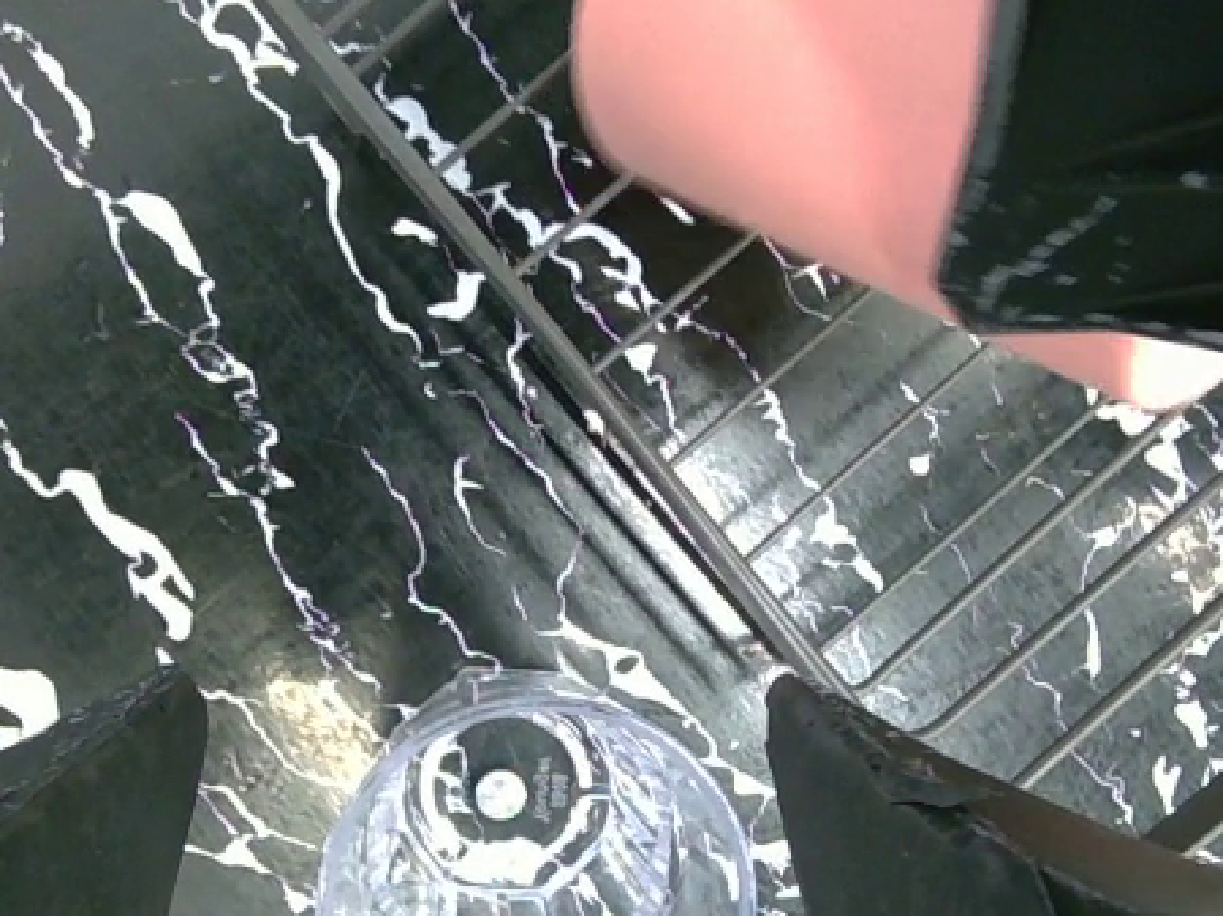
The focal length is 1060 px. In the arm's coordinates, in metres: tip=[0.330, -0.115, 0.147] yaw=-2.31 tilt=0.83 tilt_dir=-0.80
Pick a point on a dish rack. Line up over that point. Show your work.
Dish rack: pixel (406, 6)
Going straight down, the gripper lands at: (463, 616)
Offset right in the image ≈ -0.016 m
Offset up in the image ≈ 0.159 m
Image right, in the arm's axes = (cos(yaw), sin(yaw)) = (cos(-2.31), sin(-2.31)) = (-0.674, -0.739)
Image up, in the arm's axes = (-sin(yaw), cos(yaw)) = (0.739, -0.674)
Move = offset right × image right + offset up × image up = -0.016 × (-0.674, -0.739) + 0.159 × (0.739, -0.674) = (0.128, -0.095) m
Goal = tip + move = (0.330, -0.115) + (0.128, -0.095) = (0.458, -0.210) m
Distance to move = √(0.128² + (-0.095)²) = 0.159 m
Lined up already (within 0.02 m)? 0.159 ≥ 0.02, so no
